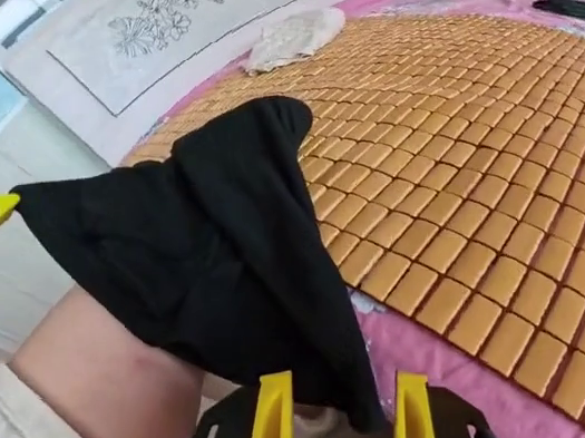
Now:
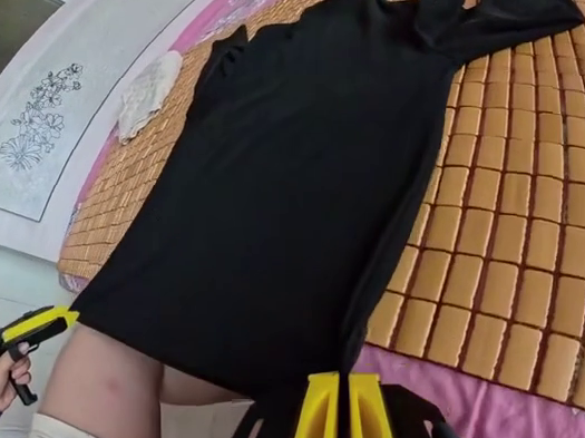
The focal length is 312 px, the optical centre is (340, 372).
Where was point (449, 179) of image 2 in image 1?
out of view
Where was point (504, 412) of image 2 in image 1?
out of view
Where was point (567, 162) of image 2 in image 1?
out of view
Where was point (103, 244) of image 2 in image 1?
hidden
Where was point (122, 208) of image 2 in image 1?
hidden
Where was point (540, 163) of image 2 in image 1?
out of view
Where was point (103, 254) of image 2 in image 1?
hidden
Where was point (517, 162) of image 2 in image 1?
out of view
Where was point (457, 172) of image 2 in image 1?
out of view
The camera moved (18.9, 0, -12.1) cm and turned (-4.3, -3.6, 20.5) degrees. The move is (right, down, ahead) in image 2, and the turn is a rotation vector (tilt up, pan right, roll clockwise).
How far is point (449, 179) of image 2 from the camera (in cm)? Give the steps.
In image 1: out of view, so can't triangulate
Depth by eye ≈ 23.2 cm
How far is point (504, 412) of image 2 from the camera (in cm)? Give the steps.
In image 1: out of view, so can't triangulate
Depth by eye ≈ 20.2 cm
